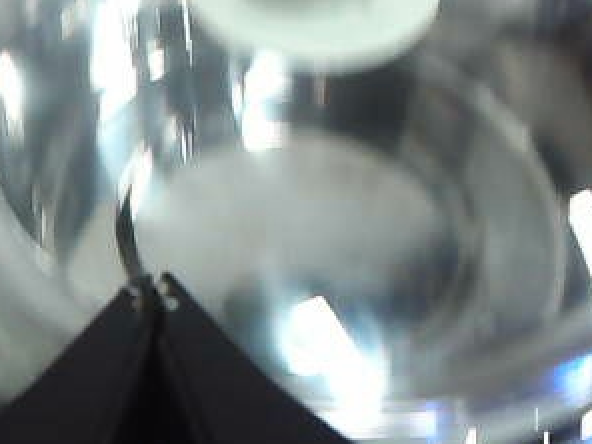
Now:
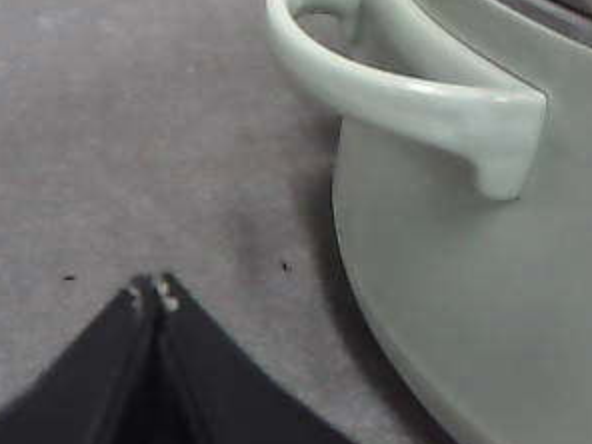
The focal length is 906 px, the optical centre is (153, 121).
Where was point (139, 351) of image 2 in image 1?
on the gripper
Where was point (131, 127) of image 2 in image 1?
out of view
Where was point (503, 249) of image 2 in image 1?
hidden
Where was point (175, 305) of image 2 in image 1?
on the gripper
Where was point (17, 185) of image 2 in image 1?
out of view
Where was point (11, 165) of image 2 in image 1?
out of view
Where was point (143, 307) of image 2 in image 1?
on the gripper
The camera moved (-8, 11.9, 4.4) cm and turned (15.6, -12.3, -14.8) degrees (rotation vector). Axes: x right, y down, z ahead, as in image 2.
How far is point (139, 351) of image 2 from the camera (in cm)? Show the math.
Same point in image 1: it moves with the camera, so can't triangulate
Depth by eye ≈ 10.6 cm
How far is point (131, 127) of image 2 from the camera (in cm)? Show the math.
Same point in image 1: out of view, so can't triangulate
Depth by eye ≈ 37.5 cm
